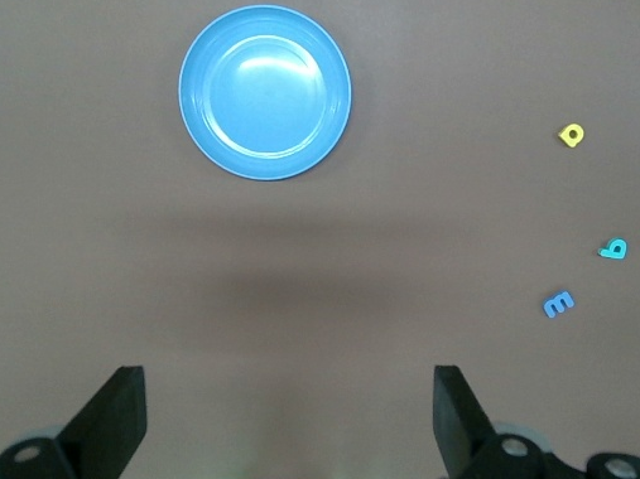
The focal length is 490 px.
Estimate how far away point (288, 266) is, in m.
0.617
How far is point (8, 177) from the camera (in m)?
0.588
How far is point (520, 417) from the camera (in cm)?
66.2
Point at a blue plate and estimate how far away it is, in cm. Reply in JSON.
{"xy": [265, 85], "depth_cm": 57.2}
